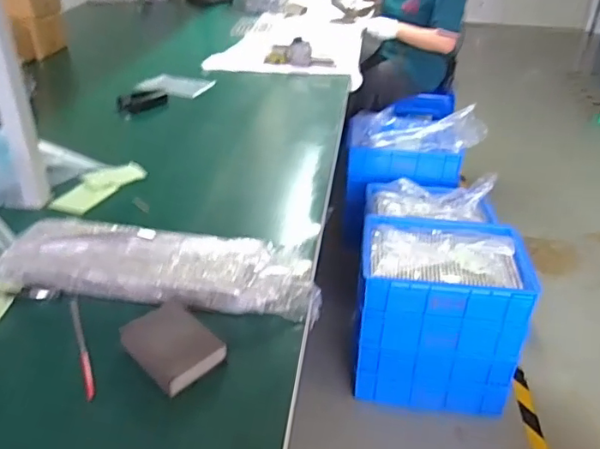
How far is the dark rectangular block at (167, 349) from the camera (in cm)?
58.0
